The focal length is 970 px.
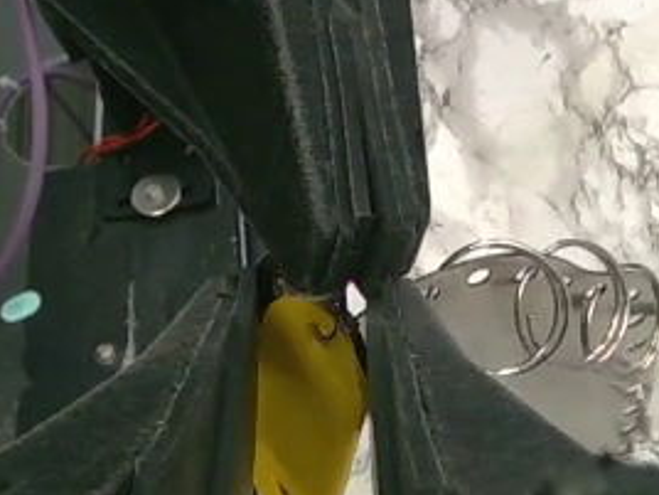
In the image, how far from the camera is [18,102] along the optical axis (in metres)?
0.643

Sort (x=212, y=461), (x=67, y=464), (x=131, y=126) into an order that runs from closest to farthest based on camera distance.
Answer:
(x=67, y=464) → (x=212, y=461) → (x=131, y=126)

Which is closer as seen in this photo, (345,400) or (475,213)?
(345,400)

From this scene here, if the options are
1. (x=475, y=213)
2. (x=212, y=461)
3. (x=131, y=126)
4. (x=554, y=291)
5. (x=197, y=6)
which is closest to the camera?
(x=212, y=461)

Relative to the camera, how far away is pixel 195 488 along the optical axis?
0.322ft

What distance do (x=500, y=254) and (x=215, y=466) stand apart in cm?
41.7

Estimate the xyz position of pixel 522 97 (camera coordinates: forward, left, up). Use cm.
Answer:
(57.4, -11.7, 9.1)

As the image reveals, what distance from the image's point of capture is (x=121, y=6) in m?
0.149

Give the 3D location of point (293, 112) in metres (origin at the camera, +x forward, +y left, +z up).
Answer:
(0.114, 0.004, 0.016)

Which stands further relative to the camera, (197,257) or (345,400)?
(197,257)

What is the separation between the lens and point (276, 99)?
0.117 metres

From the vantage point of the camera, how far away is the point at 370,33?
11.7 cm

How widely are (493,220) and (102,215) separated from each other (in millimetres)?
230

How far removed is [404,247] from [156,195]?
468mm

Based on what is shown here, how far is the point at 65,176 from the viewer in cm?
60.2

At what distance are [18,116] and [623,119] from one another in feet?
1.265

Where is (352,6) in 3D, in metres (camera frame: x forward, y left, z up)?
(0.117, -0.003, 0.030)

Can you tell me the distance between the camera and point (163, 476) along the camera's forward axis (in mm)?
84

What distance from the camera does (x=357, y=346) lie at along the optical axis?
0.134m

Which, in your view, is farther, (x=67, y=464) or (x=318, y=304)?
(x=318, y=304)

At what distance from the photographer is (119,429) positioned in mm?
88

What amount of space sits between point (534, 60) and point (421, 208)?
495 millimetres
